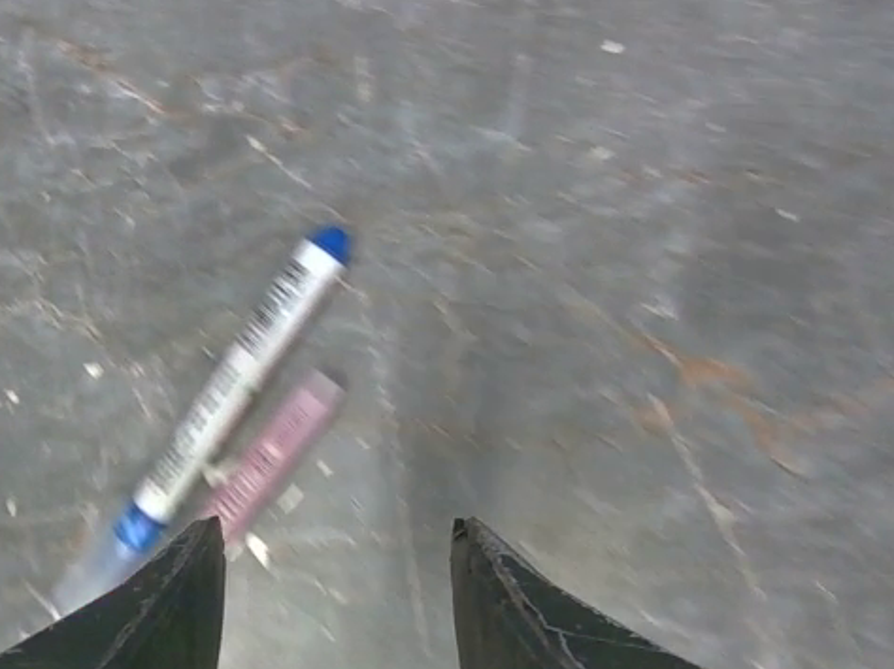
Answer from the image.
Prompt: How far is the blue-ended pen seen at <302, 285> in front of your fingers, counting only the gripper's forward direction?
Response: approximately 8.7 cm

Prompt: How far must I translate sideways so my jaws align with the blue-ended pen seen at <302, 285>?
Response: left 1.0 cm

